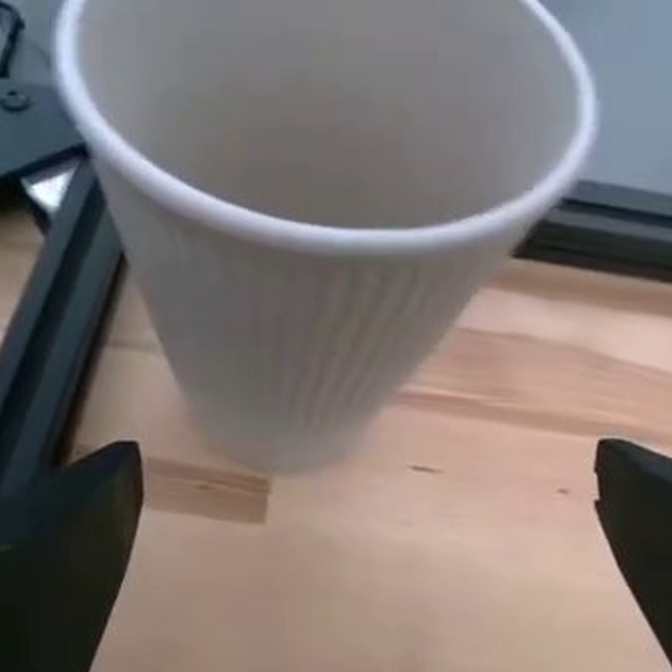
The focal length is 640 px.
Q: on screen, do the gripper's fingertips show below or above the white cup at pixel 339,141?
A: The gripper's fingertips appear below the white cup at pixel 339,141 in the picture.
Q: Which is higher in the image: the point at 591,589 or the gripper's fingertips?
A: In the image, the gripper's fingertips appear higher than the point at 591,589.
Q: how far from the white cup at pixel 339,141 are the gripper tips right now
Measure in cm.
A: Around 7.5 centimeters to the white cup at pixel 339,141.
